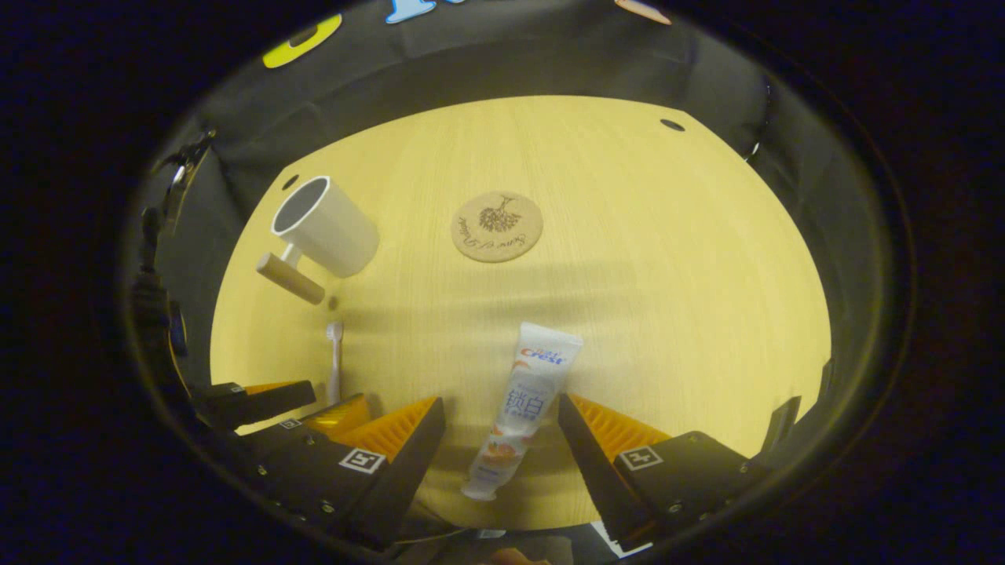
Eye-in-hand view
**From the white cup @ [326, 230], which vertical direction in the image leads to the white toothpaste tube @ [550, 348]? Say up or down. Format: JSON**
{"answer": "down"}

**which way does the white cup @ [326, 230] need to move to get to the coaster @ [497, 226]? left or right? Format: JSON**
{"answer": "right"}

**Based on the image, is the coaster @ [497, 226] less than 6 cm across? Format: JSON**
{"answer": false}

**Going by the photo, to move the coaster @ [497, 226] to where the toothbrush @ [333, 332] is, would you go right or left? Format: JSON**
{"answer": "left"}

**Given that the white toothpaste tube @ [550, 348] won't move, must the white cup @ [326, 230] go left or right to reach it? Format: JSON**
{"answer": "right"}

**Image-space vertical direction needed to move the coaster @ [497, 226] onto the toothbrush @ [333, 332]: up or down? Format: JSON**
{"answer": "down"}

